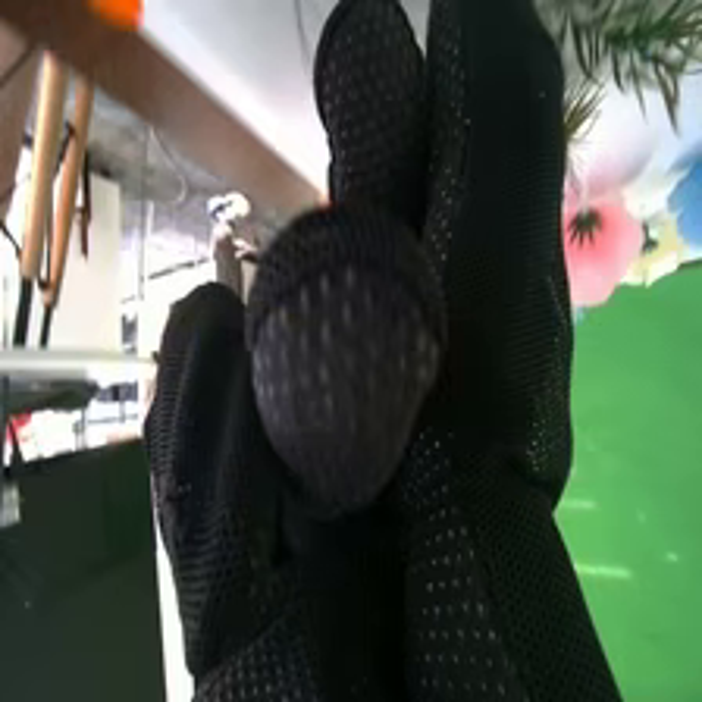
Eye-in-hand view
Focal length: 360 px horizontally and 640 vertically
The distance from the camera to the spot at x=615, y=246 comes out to 183 millimeters.
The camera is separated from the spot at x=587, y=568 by 1067 millimeters.
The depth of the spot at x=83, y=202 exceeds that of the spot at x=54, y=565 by 1183 millimeters.
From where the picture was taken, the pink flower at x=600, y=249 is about 184 millimeters away.
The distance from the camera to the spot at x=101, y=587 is 691 millimeters.
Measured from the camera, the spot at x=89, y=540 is 682 millimeters away.
